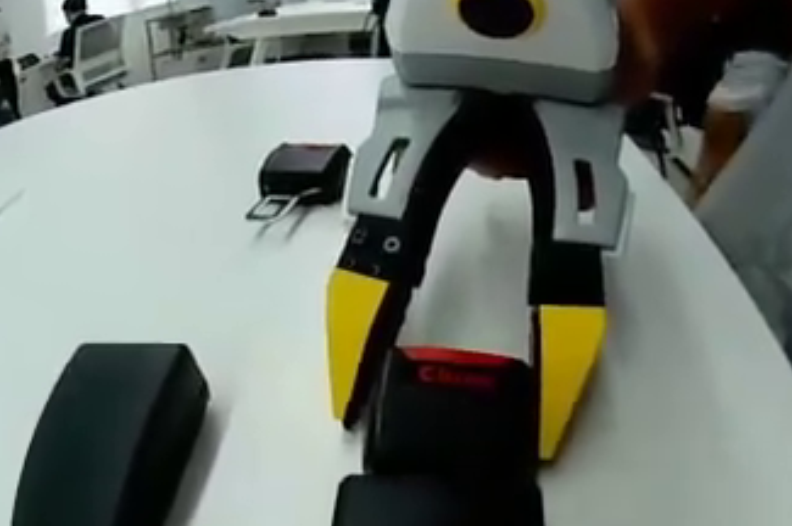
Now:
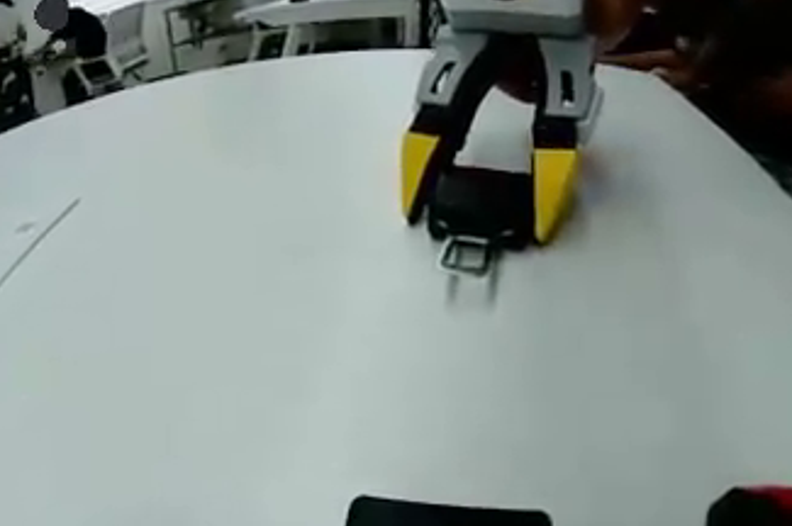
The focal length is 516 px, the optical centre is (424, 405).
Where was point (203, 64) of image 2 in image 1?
[174, 73]
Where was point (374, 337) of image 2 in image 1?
[177, 272]
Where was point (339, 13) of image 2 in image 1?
[308, 27]
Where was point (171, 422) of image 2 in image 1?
[34, 333]
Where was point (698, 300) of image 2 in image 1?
[468, 234]
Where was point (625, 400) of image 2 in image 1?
hidden
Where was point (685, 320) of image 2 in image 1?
[444, 248]
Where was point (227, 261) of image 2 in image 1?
[105, 230]
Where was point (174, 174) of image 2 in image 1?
[93, 170]
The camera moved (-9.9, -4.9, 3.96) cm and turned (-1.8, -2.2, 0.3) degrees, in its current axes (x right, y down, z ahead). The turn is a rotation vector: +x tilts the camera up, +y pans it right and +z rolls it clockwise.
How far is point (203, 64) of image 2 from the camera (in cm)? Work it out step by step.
Same point in image 1: (174, 73)
Lens distortion: too large to triangulate
Estimated depth ≈ 335.3 cm
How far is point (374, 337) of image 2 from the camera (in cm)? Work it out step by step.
Same point in image 1: (177, 272)
Lens distortion: too large to triangulate
Estimated depth ≈ 20.2 cm
